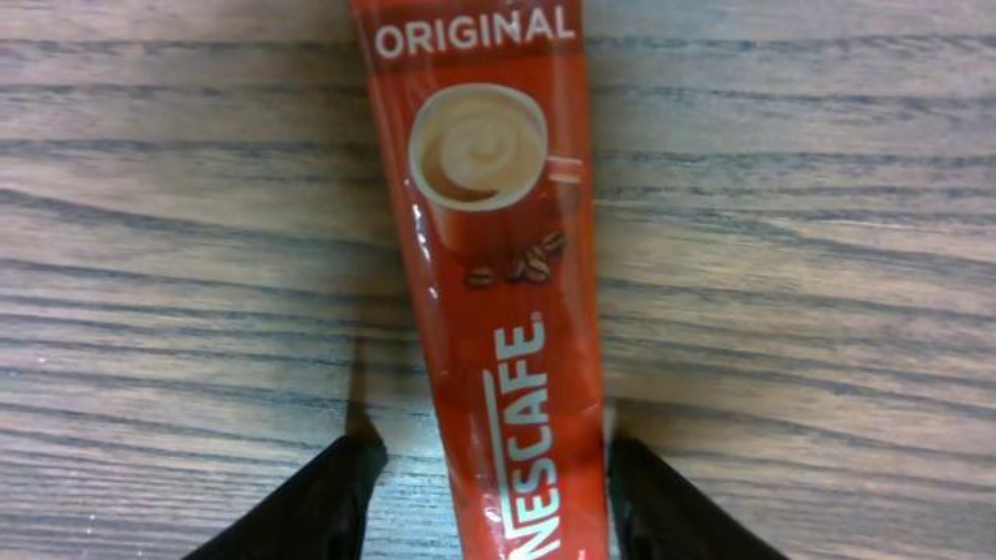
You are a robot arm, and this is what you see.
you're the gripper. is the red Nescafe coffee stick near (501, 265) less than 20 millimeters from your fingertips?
no
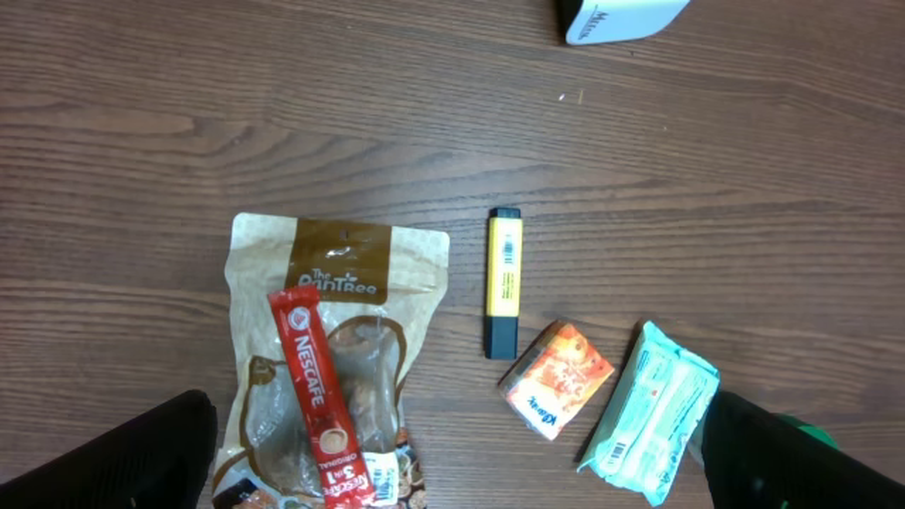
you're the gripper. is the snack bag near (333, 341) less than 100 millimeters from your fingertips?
no
